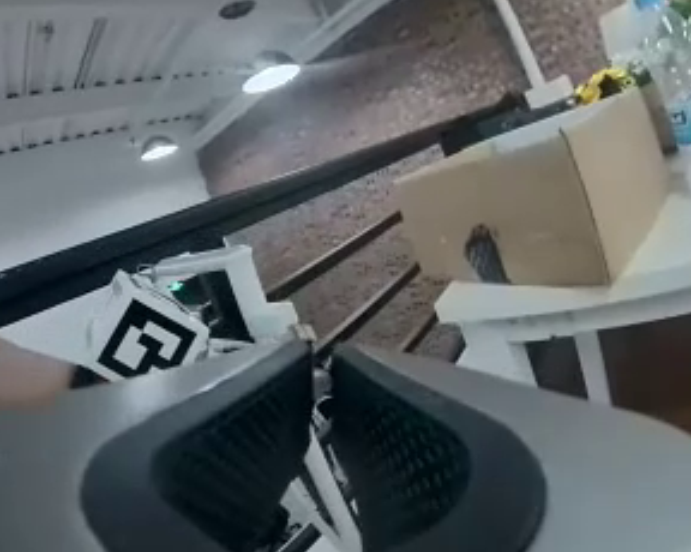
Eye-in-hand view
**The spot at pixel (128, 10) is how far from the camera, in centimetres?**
179.4 cm

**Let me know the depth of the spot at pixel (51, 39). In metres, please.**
1.978 m

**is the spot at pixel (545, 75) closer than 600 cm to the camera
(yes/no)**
yes

